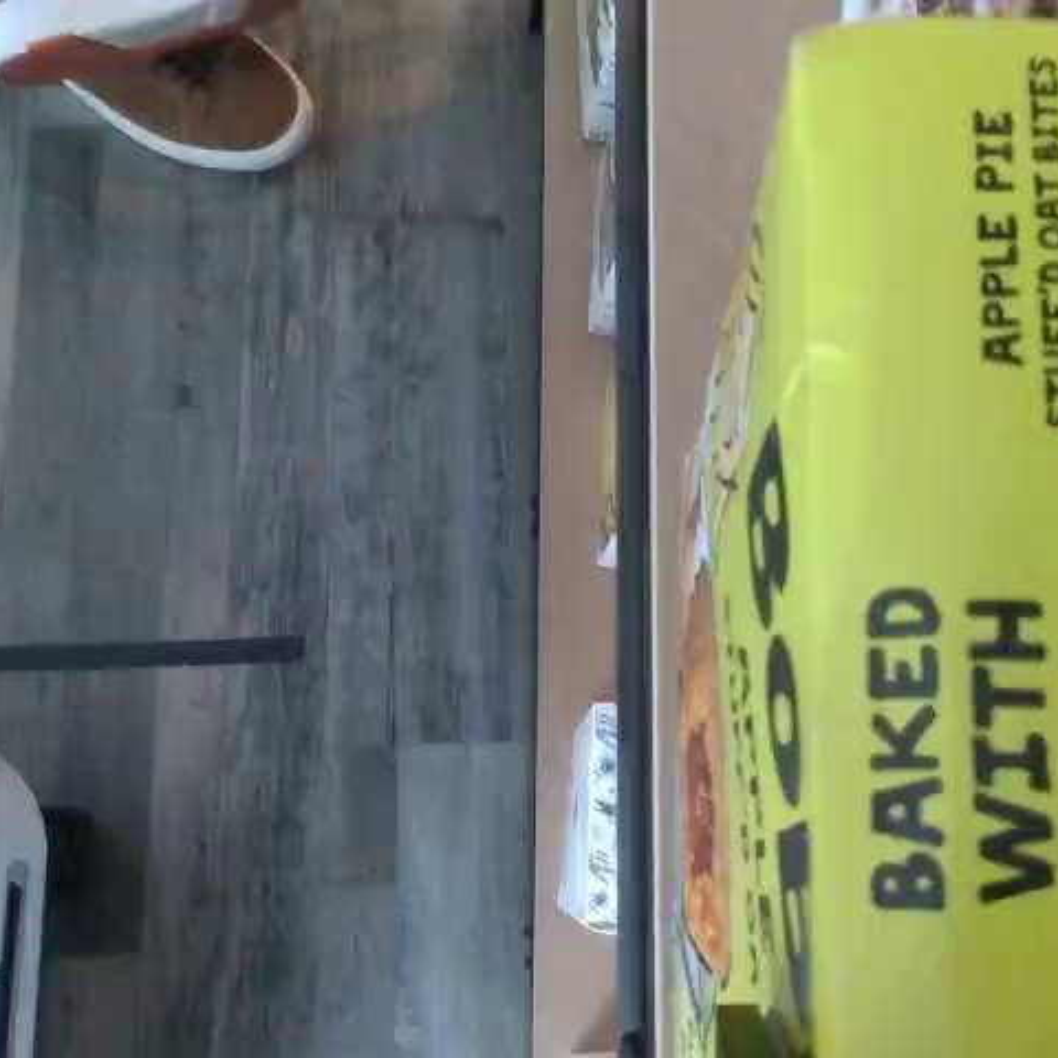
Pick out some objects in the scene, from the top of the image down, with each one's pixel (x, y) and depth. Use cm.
brown slip-on shoe: [232, 104]; 103.1 cm
snack package: [596, 120]; 100.1 cm
snack package: [605, 250]; 92.7 cm
snack package: [607, 558]; 94.5 cm
snack package: [587, 889]; 74.2 cm

